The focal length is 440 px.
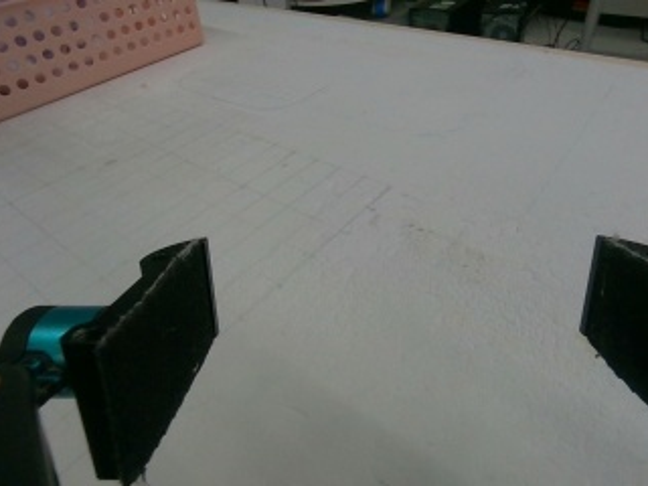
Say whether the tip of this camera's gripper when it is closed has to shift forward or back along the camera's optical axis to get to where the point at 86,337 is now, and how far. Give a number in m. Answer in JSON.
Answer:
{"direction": "back", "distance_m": 0.049}

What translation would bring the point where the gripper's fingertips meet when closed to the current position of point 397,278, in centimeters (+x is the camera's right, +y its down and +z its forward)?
(1.9, 1.0, 9.3)

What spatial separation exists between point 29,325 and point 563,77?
40.3cm

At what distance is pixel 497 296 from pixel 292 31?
441 millimetres

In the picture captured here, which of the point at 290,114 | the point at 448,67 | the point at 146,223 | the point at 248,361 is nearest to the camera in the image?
the point at 248,361

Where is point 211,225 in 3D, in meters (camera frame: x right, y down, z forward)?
(-0.062, -0.010, 0.251)

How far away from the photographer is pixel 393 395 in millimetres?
162

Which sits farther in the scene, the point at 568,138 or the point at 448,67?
the point at 448,67

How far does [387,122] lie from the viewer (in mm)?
322

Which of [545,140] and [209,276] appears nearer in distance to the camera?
[209,276]

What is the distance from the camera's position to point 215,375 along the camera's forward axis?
177mm

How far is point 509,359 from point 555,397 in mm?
21

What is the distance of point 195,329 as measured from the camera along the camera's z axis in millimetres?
91

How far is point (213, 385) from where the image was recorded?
174 mm

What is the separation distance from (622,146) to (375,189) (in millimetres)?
163

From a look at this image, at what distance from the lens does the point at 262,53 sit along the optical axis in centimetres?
46.6

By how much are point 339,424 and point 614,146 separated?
248mm

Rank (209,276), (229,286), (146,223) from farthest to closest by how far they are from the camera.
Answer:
1. (146,223)
2. (229,286)
3. (209,276)

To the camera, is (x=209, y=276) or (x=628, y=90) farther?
(x=628, y=90)

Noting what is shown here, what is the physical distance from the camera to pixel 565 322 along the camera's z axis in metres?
0.176

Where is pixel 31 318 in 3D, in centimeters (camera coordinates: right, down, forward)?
(-4.9, 1.3, 7.6)

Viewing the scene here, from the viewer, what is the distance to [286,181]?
0.277 metres

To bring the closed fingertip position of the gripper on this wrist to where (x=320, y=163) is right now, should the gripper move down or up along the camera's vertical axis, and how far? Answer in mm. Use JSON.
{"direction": "up", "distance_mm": 59}

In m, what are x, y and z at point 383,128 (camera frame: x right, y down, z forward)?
(0.043, -0.083, 0.316)

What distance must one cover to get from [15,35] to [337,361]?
0.392m

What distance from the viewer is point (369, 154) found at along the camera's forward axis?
0.291 meters

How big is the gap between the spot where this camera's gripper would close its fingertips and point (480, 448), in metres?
0.079
